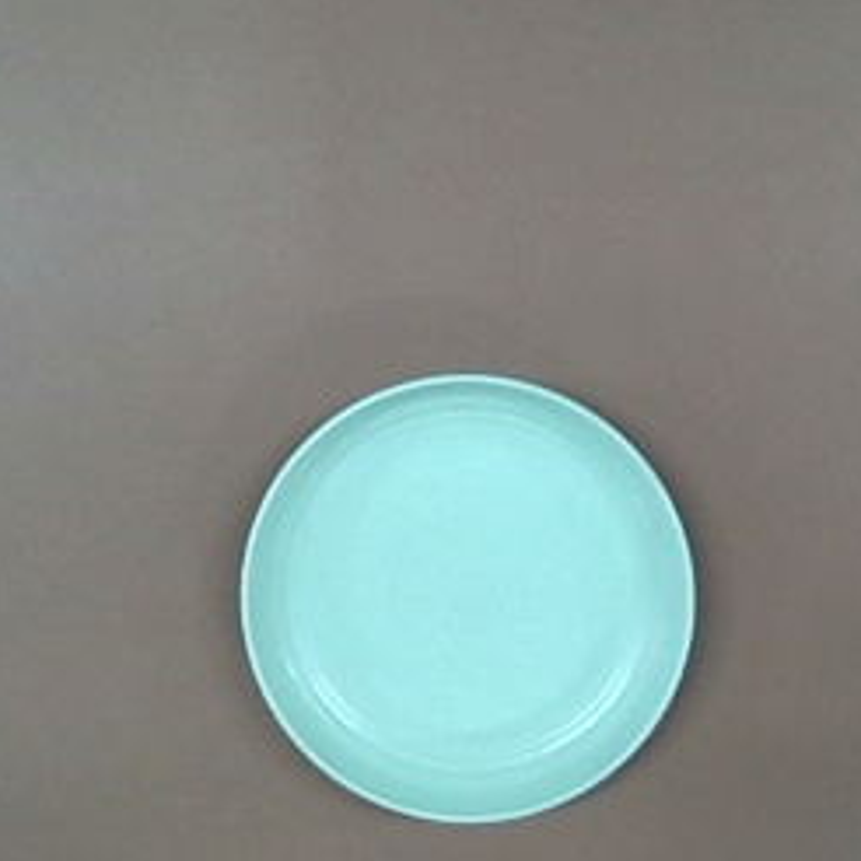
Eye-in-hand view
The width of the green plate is 20.0 cm.
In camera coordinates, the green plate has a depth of 61.3 cm.
